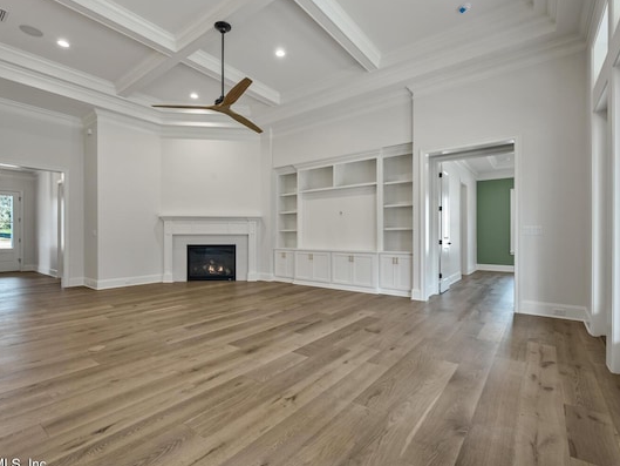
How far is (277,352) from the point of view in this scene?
8.75 feet

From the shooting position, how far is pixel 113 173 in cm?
581

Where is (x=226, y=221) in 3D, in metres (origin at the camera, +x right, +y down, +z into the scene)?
(-1.77, -0.25, 6.71)

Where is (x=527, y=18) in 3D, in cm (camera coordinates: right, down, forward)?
(242, -239, 375)

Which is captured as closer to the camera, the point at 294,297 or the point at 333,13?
the point at 333,13

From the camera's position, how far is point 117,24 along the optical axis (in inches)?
142

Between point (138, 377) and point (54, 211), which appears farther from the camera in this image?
point (54, 211)

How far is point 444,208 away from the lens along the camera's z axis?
20.2 ft

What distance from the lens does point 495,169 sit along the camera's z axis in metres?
8.79

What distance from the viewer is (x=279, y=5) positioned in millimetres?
3539

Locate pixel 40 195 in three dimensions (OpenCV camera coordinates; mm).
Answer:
(-7338, -1018, 8395)

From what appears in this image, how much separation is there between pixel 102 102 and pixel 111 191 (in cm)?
154

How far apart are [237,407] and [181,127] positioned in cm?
613

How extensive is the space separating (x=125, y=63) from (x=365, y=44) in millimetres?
3459

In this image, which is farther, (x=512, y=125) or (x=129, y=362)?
(x=512, y=125)

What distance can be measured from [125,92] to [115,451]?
18.2 ft

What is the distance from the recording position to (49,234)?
782 centimetres

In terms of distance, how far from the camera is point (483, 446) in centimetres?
154

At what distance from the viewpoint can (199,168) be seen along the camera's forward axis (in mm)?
6710

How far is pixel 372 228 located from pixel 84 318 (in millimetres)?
4386

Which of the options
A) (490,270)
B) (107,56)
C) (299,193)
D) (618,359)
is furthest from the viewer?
(490,270)

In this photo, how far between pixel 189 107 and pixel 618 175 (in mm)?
3941

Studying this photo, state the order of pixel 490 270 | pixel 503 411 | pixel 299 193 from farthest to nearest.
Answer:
pixel 490 270 → pixel 299 193 → pixel 503 411
